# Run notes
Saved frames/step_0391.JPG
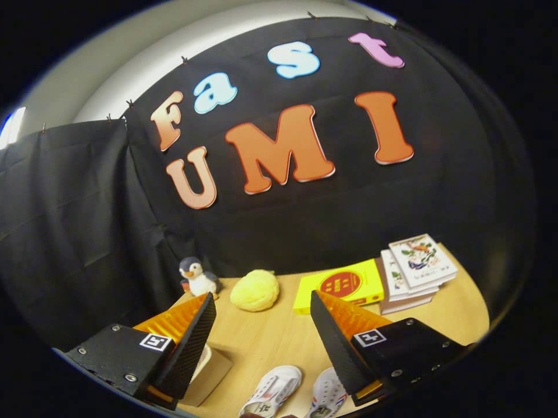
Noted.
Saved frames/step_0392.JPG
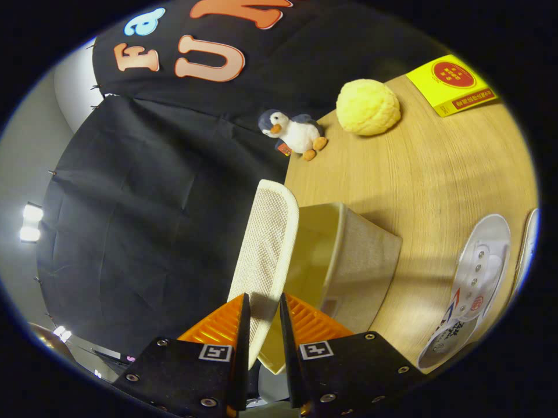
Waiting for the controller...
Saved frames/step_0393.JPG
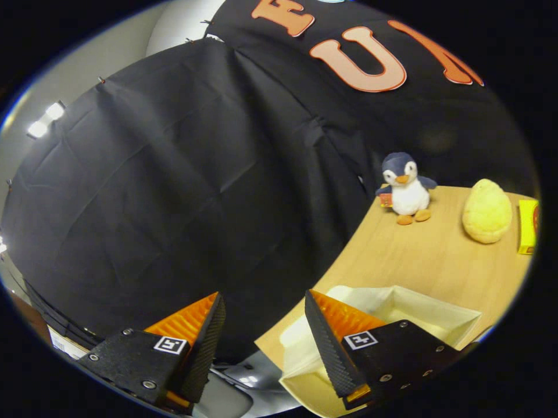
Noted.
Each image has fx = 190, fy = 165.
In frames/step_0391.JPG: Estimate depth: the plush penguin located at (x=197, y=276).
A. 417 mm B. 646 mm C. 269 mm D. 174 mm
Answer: B
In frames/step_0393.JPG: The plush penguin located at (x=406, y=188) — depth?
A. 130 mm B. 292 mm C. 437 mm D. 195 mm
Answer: C
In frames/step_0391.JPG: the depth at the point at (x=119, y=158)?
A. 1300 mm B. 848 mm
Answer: B
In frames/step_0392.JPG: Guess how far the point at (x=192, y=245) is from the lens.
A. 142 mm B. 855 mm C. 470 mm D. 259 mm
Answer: B
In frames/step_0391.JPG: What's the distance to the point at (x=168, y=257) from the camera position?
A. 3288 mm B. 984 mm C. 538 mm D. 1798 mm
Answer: B
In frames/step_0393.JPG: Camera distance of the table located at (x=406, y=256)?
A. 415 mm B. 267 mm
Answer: A
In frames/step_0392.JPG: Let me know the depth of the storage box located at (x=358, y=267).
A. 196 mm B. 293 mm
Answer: A
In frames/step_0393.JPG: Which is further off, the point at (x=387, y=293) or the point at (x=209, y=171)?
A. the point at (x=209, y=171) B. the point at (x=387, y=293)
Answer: A
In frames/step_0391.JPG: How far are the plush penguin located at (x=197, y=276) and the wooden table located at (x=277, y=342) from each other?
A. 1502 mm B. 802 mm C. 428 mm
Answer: C
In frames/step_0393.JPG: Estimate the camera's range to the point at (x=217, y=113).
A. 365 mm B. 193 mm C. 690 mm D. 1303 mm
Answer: C
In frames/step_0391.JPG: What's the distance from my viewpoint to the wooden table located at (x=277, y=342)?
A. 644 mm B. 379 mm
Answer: B
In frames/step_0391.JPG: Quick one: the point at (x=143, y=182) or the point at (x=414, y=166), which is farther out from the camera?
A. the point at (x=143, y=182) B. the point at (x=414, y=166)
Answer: A
